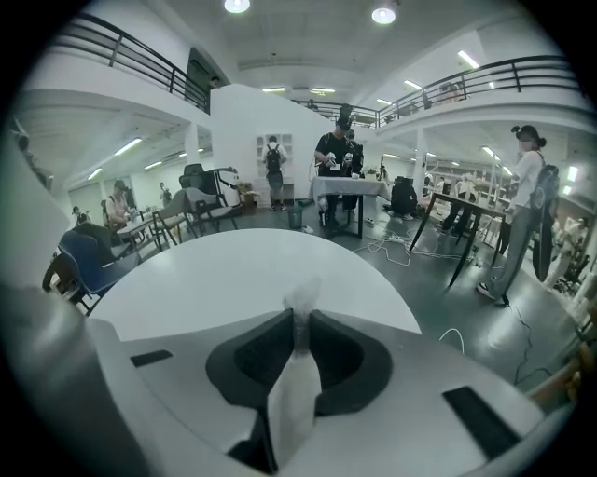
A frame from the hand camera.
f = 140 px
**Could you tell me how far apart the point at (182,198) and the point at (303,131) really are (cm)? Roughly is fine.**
approx. 359 centimeters

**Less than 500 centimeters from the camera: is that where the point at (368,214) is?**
yes

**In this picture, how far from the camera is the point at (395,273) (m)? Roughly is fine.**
approx. 1.22 meters

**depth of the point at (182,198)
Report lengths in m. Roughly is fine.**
approx. 1.40 meters

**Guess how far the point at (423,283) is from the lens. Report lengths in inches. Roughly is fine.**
approx. 41 inches

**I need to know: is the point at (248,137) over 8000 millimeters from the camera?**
no

